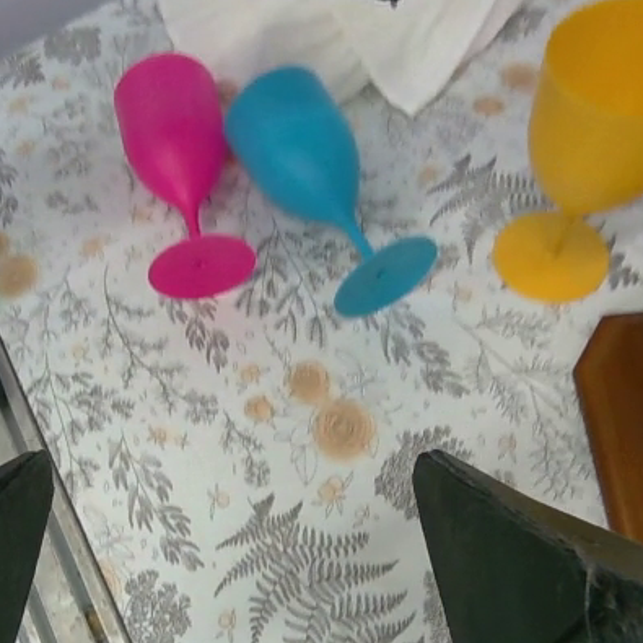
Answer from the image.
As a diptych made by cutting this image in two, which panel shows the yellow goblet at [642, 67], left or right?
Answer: right
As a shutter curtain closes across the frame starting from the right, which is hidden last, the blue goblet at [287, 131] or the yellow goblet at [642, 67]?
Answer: the blue goblet
